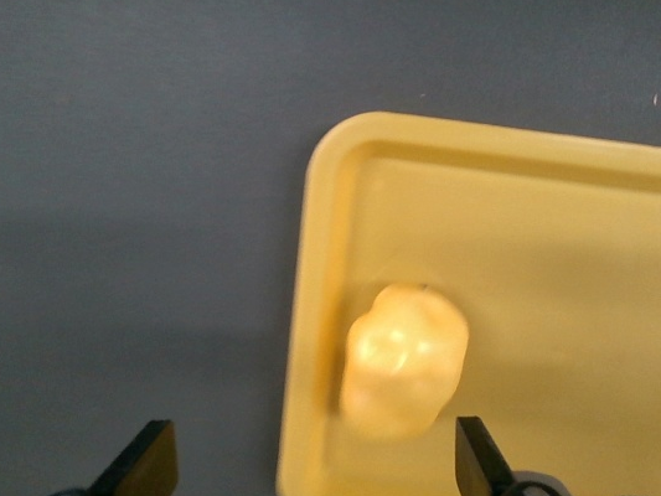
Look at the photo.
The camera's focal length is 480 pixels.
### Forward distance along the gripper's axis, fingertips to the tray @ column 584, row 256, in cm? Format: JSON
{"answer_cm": 13.0}

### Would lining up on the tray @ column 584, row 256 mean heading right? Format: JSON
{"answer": true}

